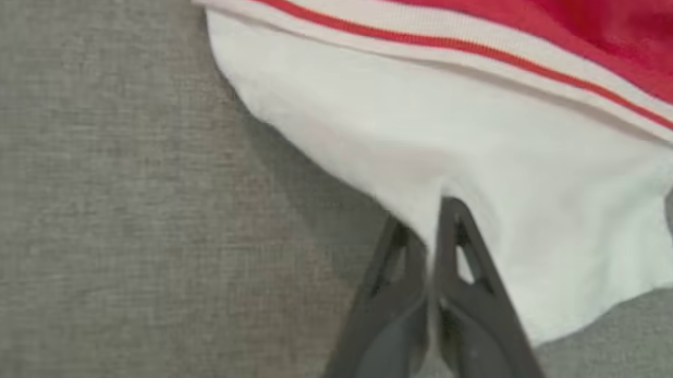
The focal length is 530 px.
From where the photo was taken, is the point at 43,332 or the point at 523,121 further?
the point at 523,121

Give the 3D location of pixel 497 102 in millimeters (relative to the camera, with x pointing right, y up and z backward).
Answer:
(47, 26, -154)

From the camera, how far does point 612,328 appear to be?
0.151 meters

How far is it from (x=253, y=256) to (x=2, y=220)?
0.056 metres

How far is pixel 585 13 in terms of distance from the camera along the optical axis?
15.9 cm

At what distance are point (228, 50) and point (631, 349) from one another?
0.145 m

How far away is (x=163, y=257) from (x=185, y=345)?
2.2cm

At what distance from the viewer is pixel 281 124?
0.146 meters

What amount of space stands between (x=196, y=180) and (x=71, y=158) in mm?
29

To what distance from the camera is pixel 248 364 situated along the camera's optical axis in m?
0.136

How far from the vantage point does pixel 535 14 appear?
16.1 centimetres

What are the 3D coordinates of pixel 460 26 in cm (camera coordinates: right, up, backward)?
(3.6, 4.9, -15.5)

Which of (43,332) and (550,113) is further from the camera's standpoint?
(550,113)

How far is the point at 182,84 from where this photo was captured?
151 millimetres

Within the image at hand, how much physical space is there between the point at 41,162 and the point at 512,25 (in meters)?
0.131

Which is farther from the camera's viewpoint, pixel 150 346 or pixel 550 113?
pixel 550 113

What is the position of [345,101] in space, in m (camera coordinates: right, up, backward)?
(0.003, 0.024, -0.146)

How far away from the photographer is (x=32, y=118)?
144 mm

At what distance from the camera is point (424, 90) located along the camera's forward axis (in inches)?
5.94

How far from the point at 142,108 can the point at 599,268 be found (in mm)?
130

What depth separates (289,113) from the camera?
5.72 inches
